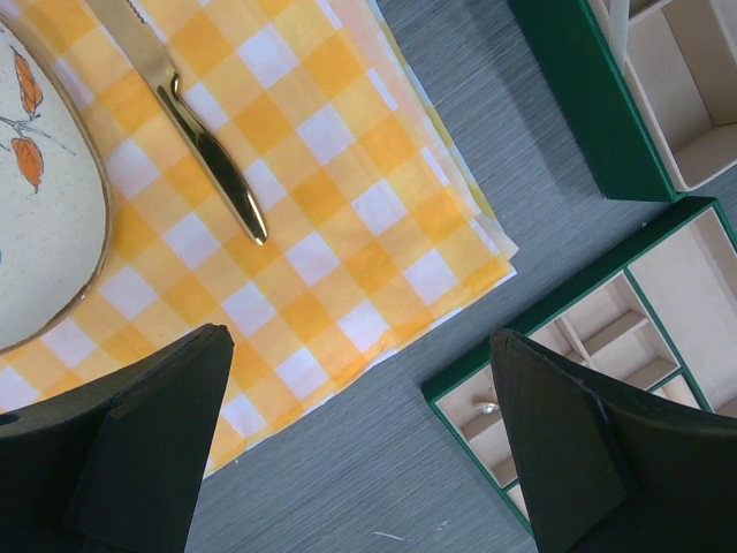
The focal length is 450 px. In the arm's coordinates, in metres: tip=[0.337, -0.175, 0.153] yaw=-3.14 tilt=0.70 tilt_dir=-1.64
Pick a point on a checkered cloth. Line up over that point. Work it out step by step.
Checkered cloth: at (382, 247)
Spot straight below the gripper: (347, 271)
Error right in the image: about 0.021 m
Error up in the image: about 0.015 m
Image right, in the arm's axes = (cos(yaw), sin(yaw)) = (cos(-3.14), sin(-3.14)) = (-1.000, -0.002)
Image up, in the arm's axes = (-sin(yaw), cos(yaw)) = (0.002, -1.000)
Move = error right * image right + error up * image up = 0.021 * (-1.000, -0.002) + 0.015 * (0.002, -1.000) = (-0.021, -0.015) m
New position = tip + move = (0.337, -0.175) + (-0.021, -0.015) = (0.316, -0.190) m
Length of the move = sqrt((-0.021)^2 + (-0.015)^2) = 0.026 m
Lined up before the move (within 0.02 m)? 0.026 >= 0.02, so no
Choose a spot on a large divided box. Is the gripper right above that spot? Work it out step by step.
Large divided box: at (646, 317)
Spot straight below the gripper: (347, 271)
Error right in the image: about 0.189 m
Error up in the image: about -0.029 m
Image right, in the arm's axes = (cos(yaw), sin(yaw)) = (cos(-3.14), sin(-3.14)) = (-1.000, -0.002)
Image up, in the arm's axes = (-sin(yaw), cos(yaw)) = (0.002, -1.000)
Move = error right * image right + error up * image up = 0.189 * (-1.000, -0.002) + (-0.029) * (0.002, -1.000) = (-0.189, 0.029) m
New position = tip + move = (0.337, -0.175) + (-0.189, 0.029) = (0.148, -0.146) m
Length of the move = sqrt((-0.189)^2 + 0.029^2) = 0.191 m
Lined up (within 0.02 m)? 0.191 >= 0.02, so no
